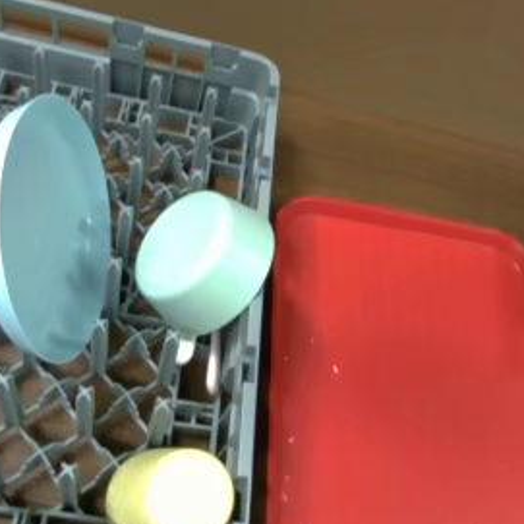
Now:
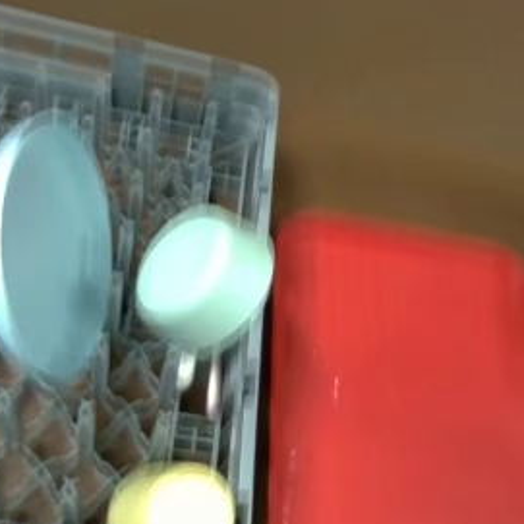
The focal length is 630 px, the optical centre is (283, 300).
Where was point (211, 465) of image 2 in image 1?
[210, 449]
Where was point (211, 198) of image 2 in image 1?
[210, 185]
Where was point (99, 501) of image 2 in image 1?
[97, 487]
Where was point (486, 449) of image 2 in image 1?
[484, 436]
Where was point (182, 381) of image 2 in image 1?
[181, 365]
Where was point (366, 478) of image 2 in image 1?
[364, 465]
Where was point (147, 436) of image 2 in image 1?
[145, 422]
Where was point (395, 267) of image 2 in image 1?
[394, 255]
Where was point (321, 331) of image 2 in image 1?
[320, 318]
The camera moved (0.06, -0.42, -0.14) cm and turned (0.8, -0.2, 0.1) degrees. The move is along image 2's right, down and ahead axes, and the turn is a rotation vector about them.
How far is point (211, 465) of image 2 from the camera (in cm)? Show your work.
Same point in image 1: (210, 449)
Lens distortion: small
Without the rotation = (210, 449) rotated by (-0.8, 0.2, -0.1) degrees = (212, 458)
Shift in y = 458 - 465 = -7 px, too small to triangulate
Estimated depth ≈ 49.5 cm
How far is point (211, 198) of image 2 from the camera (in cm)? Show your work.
Same point in image 1: (210, 185)
Lens distortion: small
Without the rotation = (210, 185) rotated by (-0.8, 0.2, -0.1) degrees = (212, 194)
Shift in y = 194 - 198 = -4 px, too small to triangulate
Estimated depth ≈ 64.1 cm
